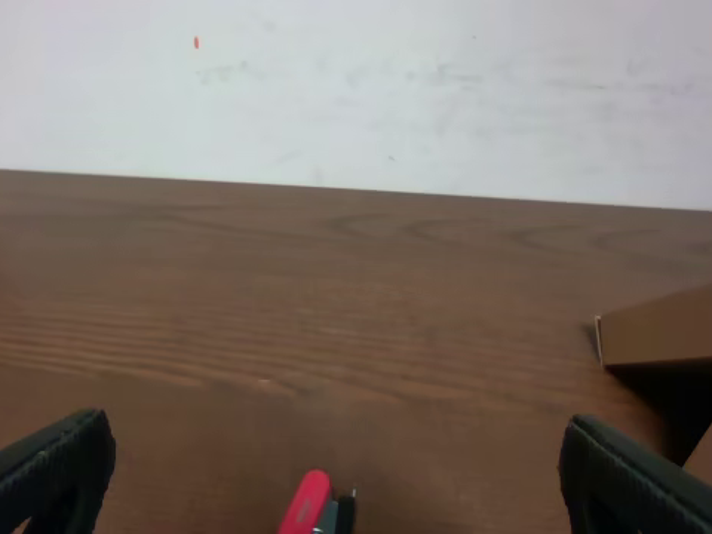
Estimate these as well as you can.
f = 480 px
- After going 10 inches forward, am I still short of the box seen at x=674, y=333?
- no
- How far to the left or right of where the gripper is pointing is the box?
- right: 8.0 inches
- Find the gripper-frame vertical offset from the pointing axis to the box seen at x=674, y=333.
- down: 3.4 inches
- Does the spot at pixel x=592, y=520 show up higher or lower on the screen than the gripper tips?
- lower
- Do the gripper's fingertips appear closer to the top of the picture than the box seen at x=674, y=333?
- no
